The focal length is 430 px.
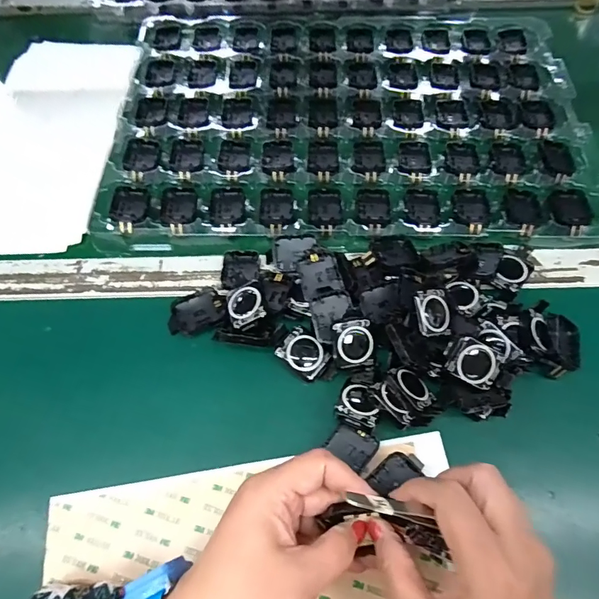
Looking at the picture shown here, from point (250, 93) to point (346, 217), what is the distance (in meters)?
0.20

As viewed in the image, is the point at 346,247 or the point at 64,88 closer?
the point at 346,247

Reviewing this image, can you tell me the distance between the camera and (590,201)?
0.40m

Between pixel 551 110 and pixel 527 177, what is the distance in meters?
0.11

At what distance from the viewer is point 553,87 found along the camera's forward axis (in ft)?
1.60

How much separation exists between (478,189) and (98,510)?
421 millimetres

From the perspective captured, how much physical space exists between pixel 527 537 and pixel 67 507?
0.949 feet

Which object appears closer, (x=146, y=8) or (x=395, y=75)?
(x=395, y=75)

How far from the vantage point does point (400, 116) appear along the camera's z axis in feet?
1.54

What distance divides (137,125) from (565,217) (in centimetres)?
44.0

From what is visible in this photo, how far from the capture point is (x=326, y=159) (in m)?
0.44

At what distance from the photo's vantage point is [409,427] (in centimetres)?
30.0

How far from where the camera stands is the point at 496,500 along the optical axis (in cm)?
20.6

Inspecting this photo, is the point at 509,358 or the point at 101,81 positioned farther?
the point at 101,81

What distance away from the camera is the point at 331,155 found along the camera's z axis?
0.44 metres

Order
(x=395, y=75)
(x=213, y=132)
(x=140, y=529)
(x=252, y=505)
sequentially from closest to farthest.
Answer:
(x=252, y=505)
(x=140, y=529)
(x=213, y=132)
(x=395, y=75)

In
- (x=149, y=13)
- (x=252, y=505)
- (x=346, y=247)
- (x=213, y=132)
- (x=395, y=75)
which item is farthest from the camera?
(x=149, y=13)

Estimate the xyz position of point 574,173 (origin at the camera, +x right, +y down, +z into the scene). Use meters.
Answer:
(0.273, -0.124, 0.426)

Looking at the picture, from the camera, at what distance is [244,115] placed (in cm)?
47.3

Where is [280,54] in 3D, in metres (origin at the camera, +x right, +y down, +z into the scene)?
(-0.022, -0.288, 0.522)

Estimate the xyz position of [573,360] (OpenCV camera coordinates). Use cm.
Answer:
(21.9, 4.9, 33.3)

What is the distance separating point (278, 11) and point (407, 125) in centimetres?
25.0

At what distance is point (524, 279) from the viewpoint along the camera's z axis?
36.6 centimetres
